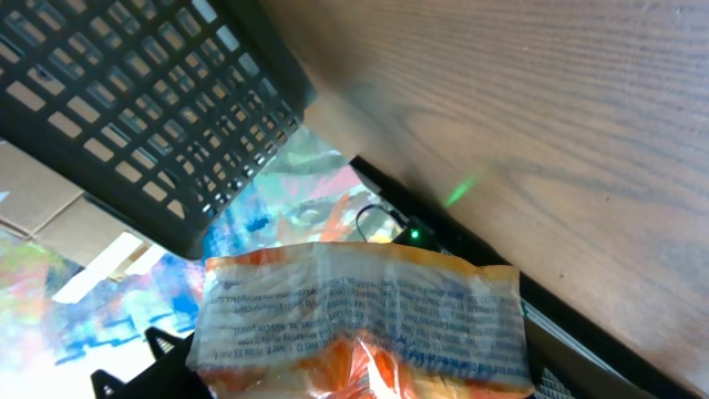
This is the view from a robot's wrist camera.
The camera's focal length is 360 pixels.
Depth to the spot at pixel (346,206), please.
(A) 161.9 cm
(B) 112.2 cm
(B)
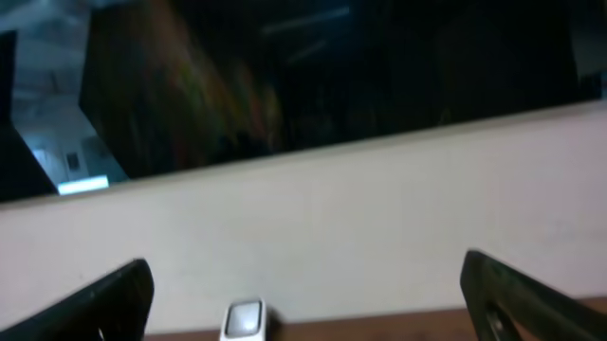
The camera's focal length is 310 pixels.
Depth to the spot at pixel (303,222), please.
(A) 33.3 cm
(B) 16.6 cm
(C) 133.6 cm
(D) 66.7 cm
(D)
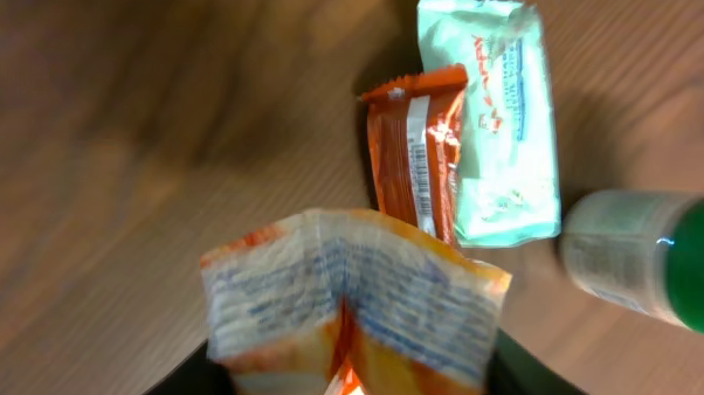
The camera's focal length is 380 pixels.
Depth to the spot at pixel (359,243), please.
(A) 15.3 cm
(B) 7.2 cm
(B)
